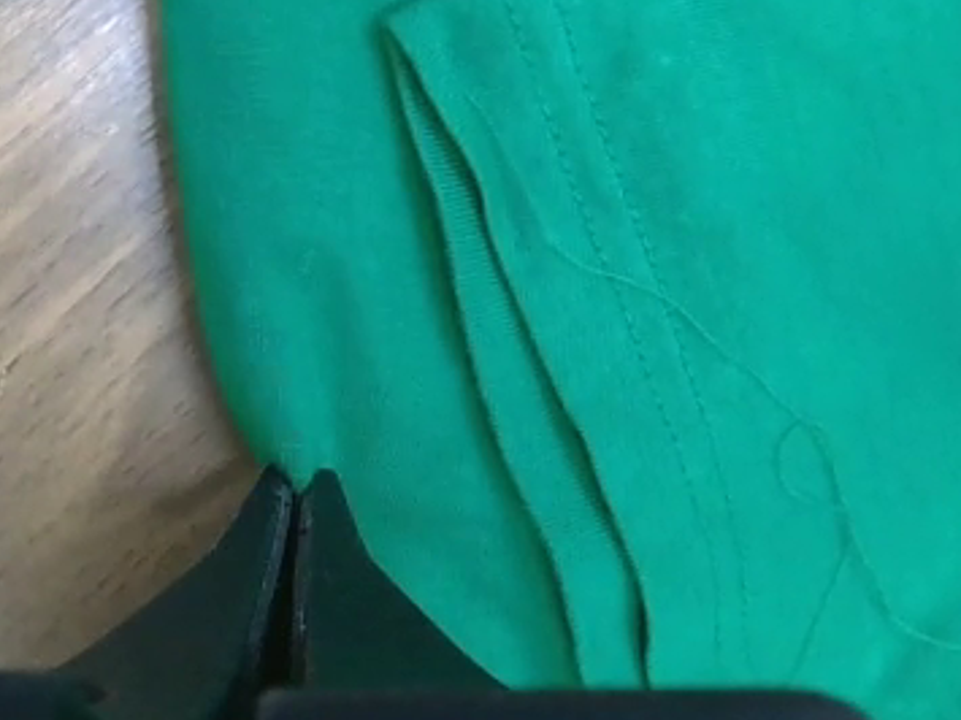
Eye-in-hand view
The green cloth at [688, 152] within 7 inches of the fingers' ends?

yep

